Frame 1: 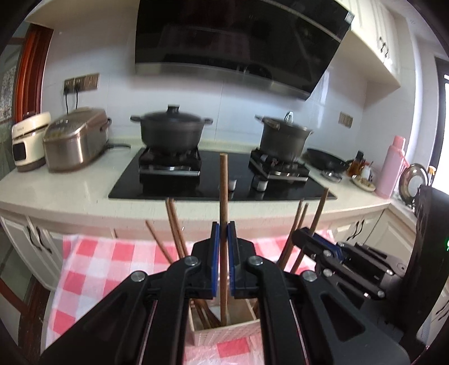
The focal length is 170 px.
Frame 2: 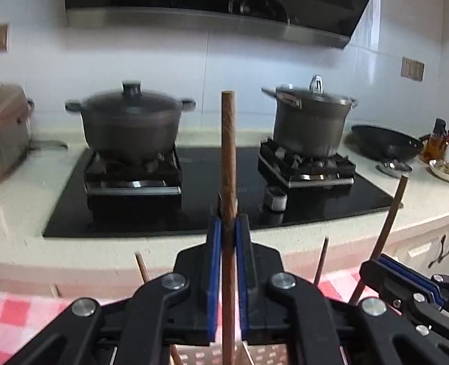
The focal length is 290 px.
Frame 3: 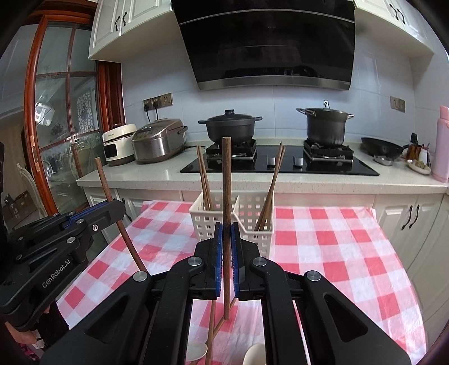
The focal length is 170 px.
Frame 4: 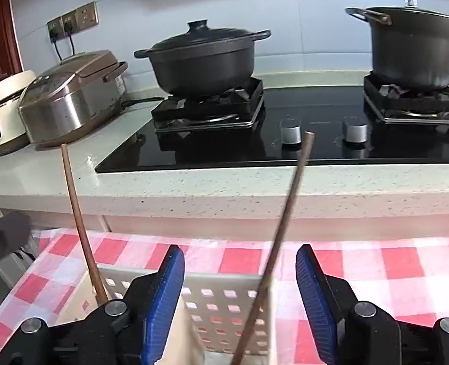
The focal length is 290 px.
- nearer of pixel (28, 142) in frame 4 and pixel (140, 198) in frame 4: pixel (140, 198) in frame 4
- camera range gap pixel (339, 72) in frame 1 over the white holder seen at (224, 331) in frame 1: 69.0 cm
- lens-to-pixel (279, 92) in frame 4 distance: 74.4 cm
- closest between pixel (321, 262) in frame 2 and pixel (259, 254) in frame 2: pixel (259, 254) in frame 2
